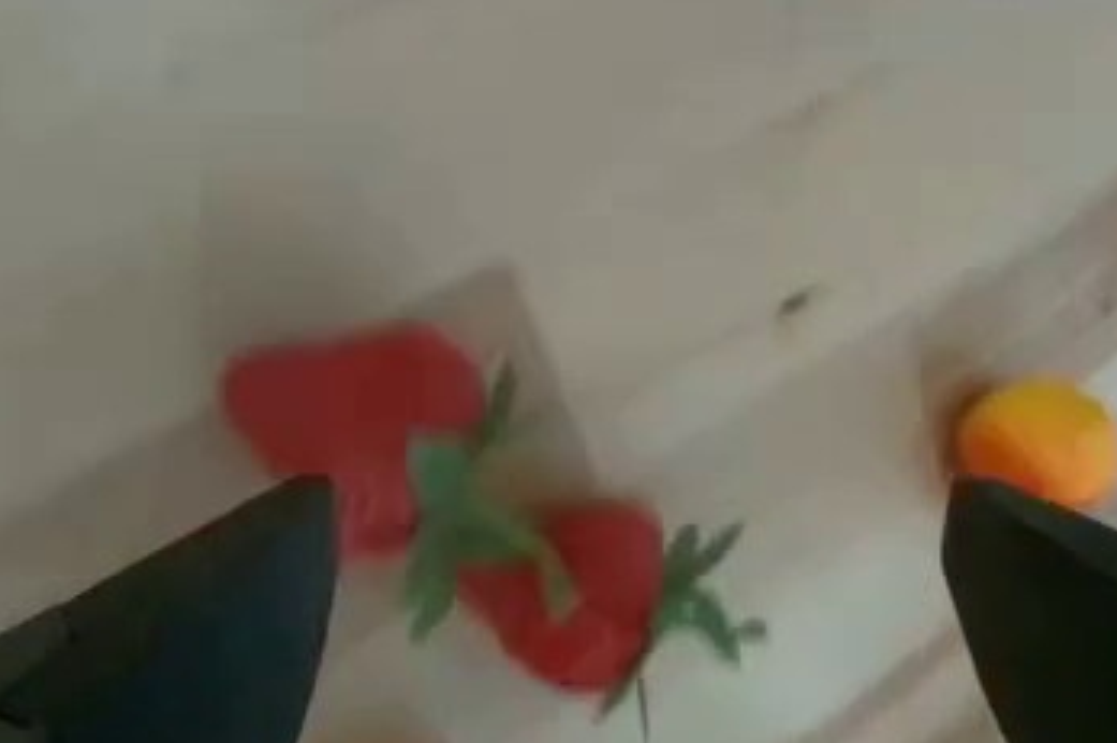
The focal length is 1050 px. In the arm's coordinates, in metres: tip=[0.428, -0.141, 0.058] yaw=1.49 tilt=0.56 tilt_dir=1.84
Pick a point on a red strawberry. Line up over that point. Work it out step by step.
Red strawberry: pixel (584, 651)
Spot straight below the gripper: (479, 432)
Error right in the picture ~ 0.014 m
Error up in the picture ~ -0.033 m
Picture right, in the arm's axes = (cos(yaw), sin(yaw)) = (cos(1.49), sin(1.49)) = (0.081, 0.997)
Picture up, in the arm's axes = (-sin(yaw), cos(yaw)) = (-0.997, 0.081)
Move = error right * picture right + error up * picture up = 0.014 * (0.081, 0.997) + (-0.033) * (-0.997, 0.081) = (0.034, 0.011) m
Target = tip + move = (0.428, -0.141) + (0.034, 0.011) = (0.462, -0.130) m
Length of the move = sqrt(0.034**2 + 0.011**2) = 0.036 m
Lined up before moving (within 0.02 m)? 0.036 >= 0.02, so no
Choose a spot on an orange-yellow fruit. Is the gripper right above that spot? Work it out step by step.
Orange-yellow fruit: pixel (1044, 439)
Spot straight below the gripper: (479, 432)
Error right in the picture ~ 0.119 m
Error up in the picture ~ -0.014 m
Picture right, in the arm's axes = (cos(yaw), sin(yaw)) = (cos(1.49), sin(1.49)) = (0.081, 0.997)
Picture up, in the arm's axes = (-sin(yaw), cos(yaw)) = (-0.997, 0.081)
Move = error right * picture right + error up * picture up = 0.119 * (0.081, 0.997) + (-0.014) * (-0.997, 0.081) = (0.024, 0.118) m
Target = tip + move = (0.428, -0.141) + (0.024, 0.118) = (0.452, -0.023) m
Length of the move = sqrt(0.024**2 + 0.118**2) = 0.120 m
Lined up (within 0.02 m)? 0.120 >= 0.02, so no
